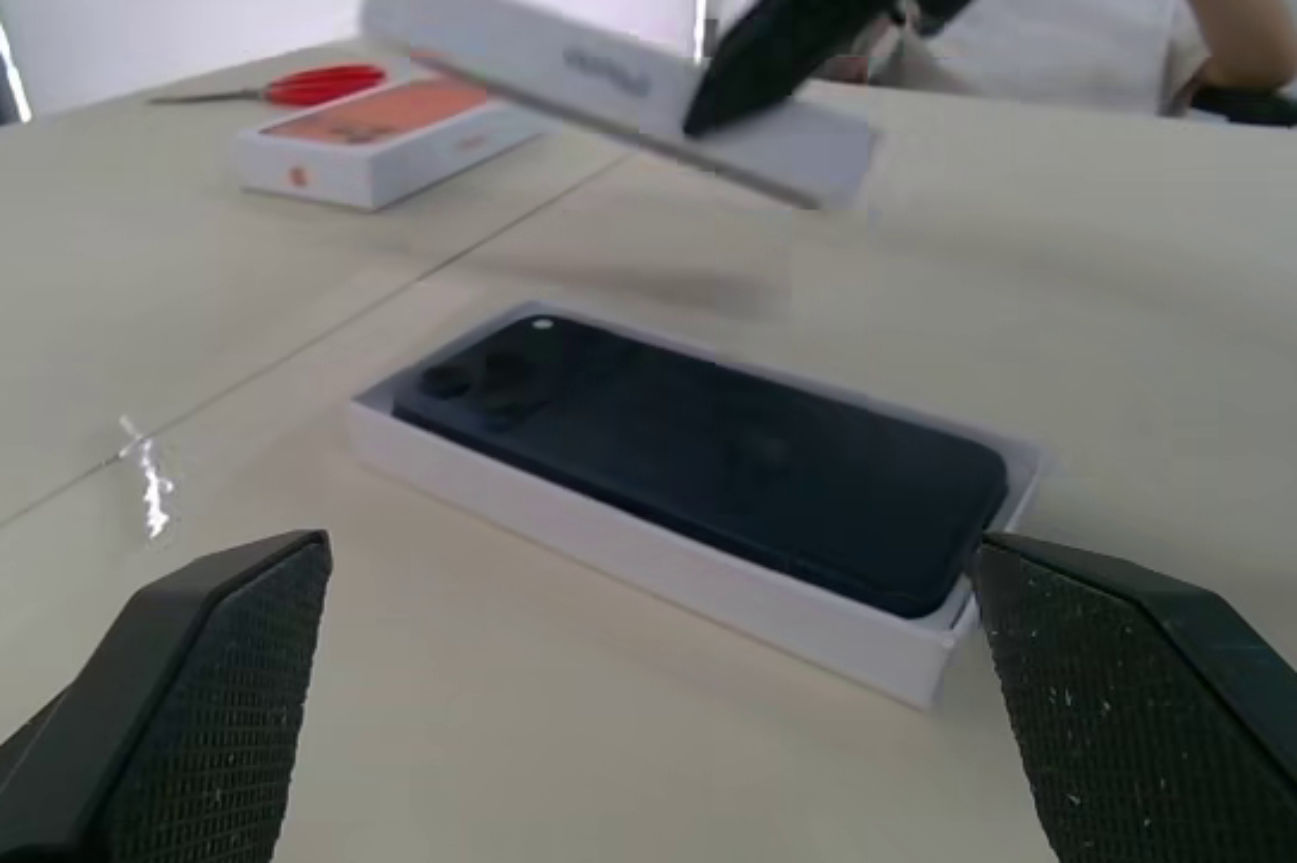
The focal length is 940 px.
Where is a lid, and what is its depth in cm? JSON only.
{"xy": [621, 84], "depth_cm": 29.2}
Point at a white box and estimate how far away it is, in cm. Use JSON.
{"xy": [637, 549], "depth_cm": 22.8}
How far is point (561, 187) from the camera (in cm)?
49.5
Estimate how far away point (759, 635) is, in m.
0.215
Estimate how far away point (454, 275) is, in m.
0.401
